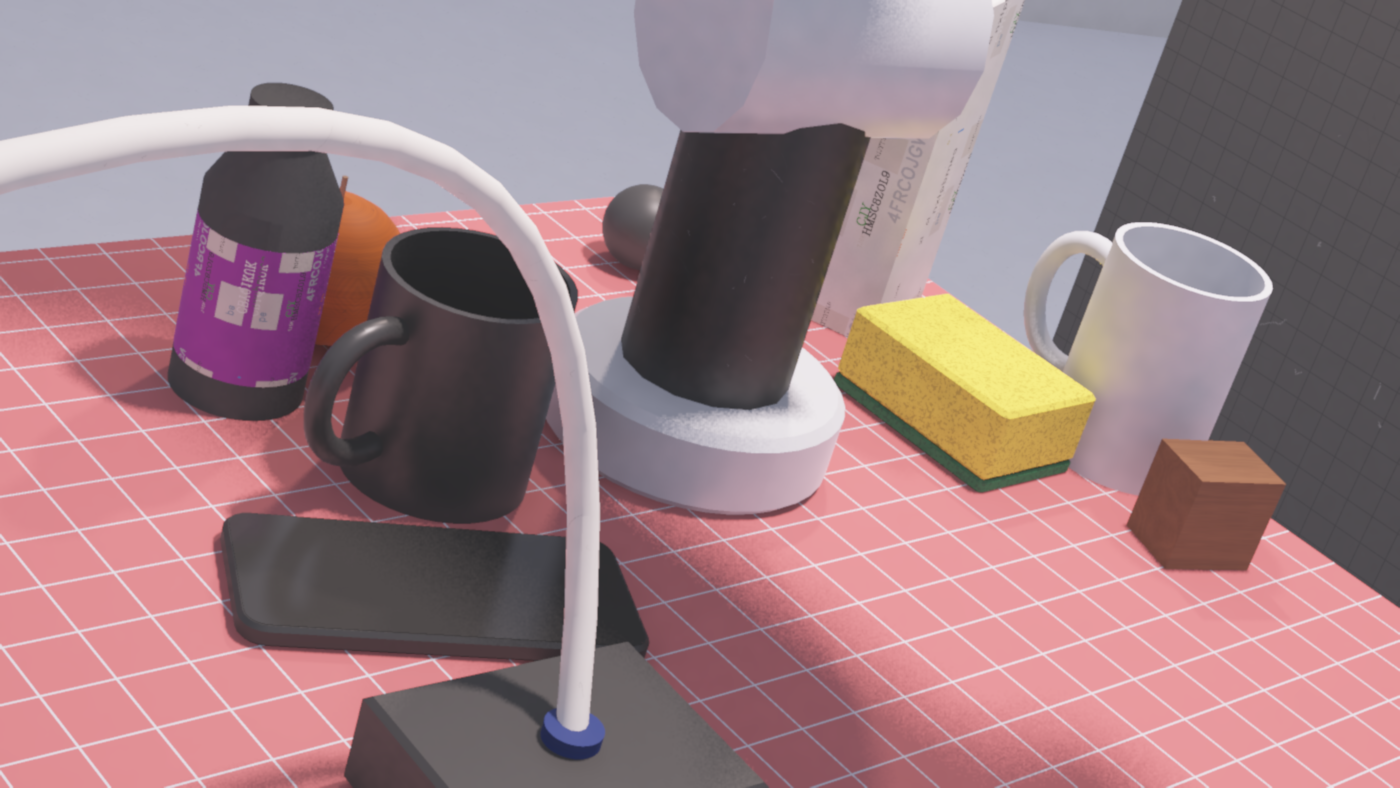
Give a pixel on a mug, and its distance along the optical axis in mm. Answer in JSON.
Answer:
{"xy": [440, 381], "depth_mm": 810}

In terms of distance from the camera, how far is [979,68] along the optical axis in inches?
33.49

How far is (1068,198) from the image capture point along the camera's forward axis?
396.7 cm

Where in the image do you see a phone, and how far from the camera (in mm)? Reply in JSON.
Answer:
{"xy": [411, 588], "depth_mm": 781}

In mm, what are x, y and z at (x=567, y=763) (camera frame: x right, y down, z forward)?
(-39, 109, 678)

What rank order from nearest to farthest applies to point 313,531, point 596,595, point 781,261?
point 596,595 < point 313,531 < point 781,261

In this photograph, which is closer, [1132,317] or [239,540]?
[239,540]

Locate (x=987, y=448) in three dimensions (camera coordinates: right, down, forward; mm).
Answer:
(120, 23, 960)

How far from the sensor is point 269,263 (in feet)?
2.728

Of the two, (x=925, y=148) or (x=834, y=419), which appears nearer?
(x=834, y=419)

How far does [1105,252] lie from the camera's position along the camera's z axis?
3.335ft

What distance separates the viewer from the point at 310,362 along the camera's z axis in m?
0.877

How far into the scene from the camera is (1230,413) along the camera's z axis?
1.398 m

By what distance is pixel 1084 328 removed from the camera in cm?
100.5

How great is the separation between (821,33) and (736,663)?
22.3 cm

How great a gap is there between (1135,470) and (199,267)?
1.351 ft

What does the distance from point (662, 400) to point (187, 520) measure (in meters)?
0.192

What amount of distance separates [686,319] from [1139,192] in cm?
61.9

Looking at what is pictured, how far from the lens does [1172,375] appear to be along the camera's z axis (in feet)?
3.210
